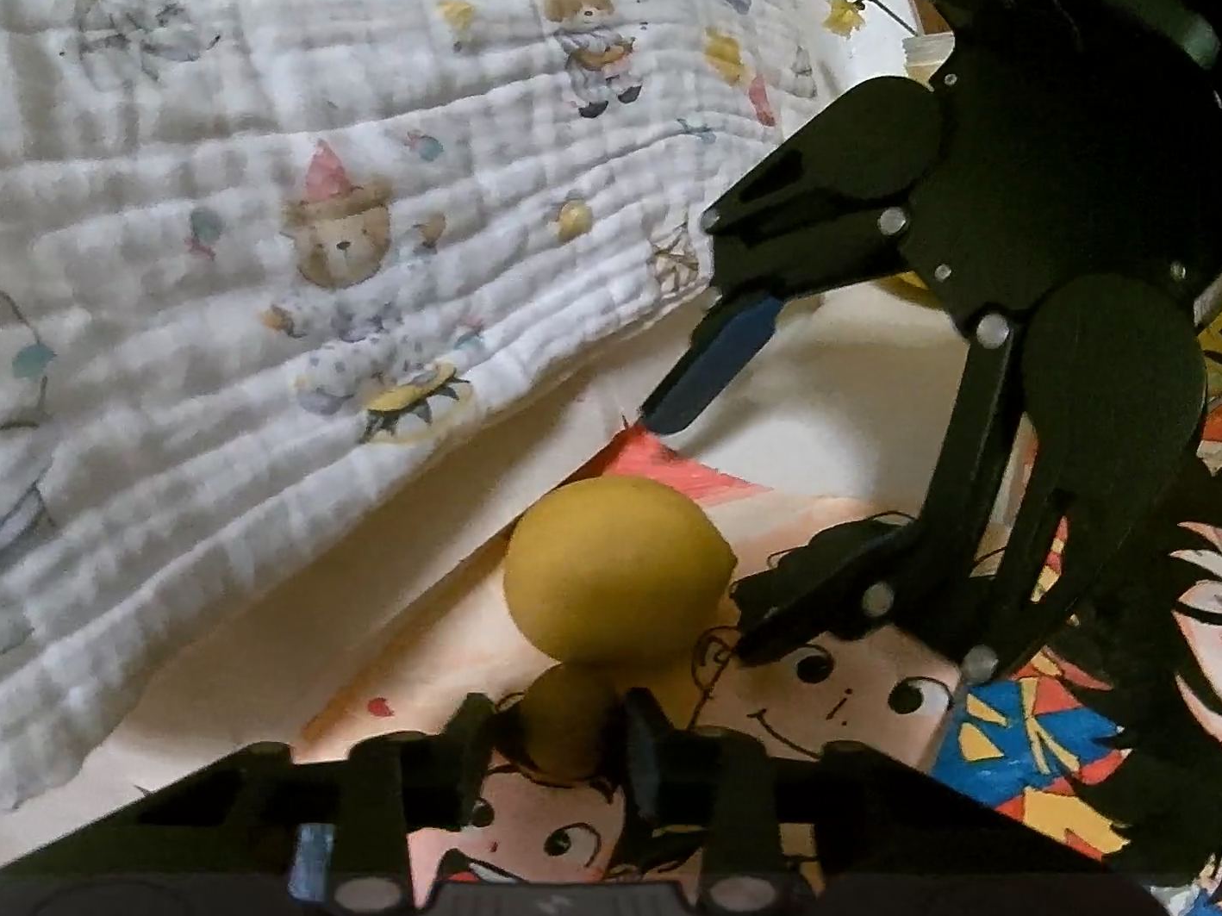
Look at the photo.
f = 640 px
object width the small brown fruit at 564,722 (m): 0.023
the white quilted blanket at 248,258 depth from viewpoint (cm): 10.9
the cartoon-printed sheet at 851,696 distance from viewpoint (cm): 15.2
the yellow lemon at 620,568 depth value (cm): 15.6
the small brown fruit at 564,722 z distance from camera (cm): 15.3
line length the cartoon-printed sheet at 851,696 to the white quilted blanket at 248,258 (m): 0.176
